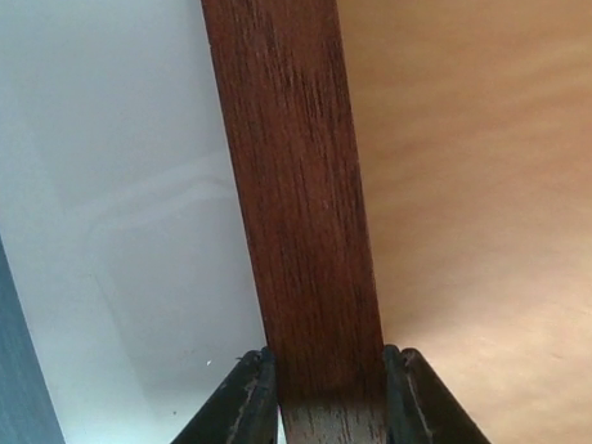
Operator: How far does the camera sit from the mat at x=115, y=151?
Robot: 0.096 meters from the camera.
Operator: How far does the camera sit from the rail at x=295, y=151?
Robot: 0.084 meters from the camera.
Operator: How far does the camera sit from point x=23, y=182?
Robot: 0.098 meters from the camera.
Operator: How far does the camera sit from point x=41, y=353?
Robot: 0.107 meters from the camera.
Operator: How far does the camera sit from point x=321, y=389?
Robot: 0.093 meters from the camera.
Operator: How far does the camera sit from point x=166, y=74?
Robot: 0.092 meters from the camera.
